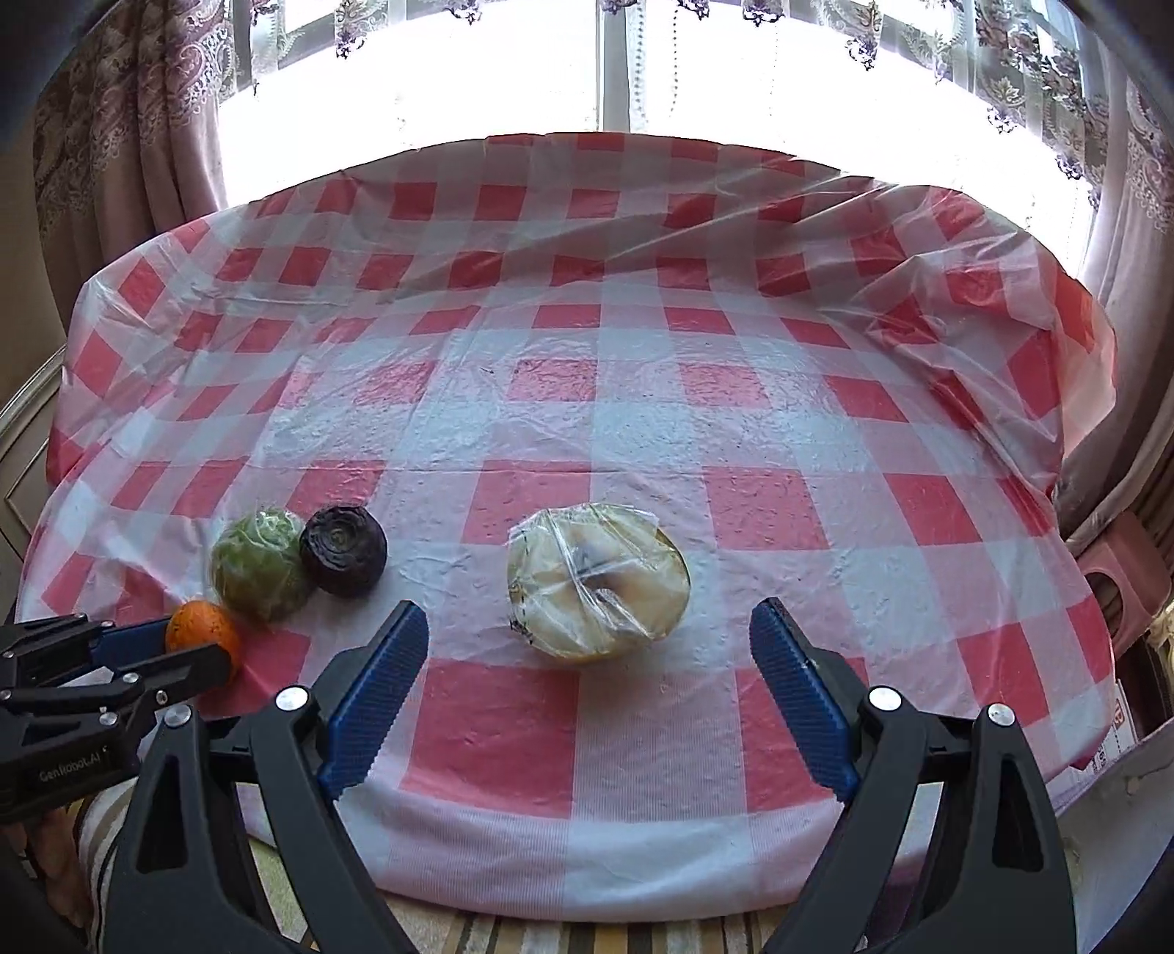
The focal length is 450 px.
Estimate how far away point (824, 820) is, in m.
0.105
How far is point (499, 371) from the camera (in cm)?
30.3
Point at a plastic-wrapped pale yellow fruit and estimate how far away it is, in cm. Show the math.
Location: (596, 577)
Edges: (509, 593), (686, 568)
Apparent span = √((686 − 509)² + (593 − 568)²) = 179 px
True span ≈ 6.0 cm
Depth = focal length × true span / apparent span = 450 × 6.0 / 179 = 15.1 cm
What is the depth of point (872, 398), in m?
0.285
